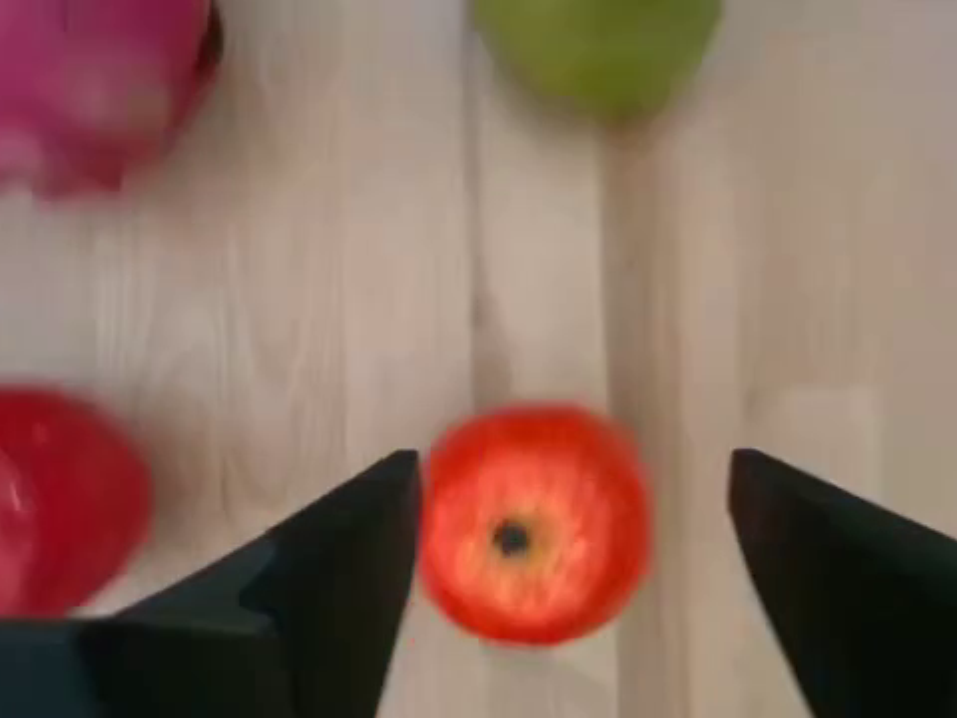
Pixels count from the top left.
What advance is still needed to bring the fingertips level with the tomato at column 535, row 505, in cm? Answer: 4.9
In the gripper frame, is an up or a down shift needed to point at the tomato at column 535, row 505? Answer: down
